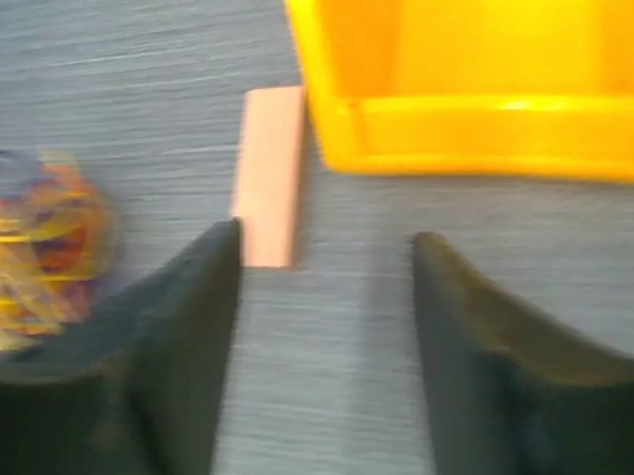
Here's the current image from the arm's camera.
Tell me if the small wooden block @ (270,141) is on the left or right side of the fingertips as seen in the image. left
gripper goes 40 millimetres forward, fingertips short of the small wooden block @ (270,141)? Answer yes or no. yes
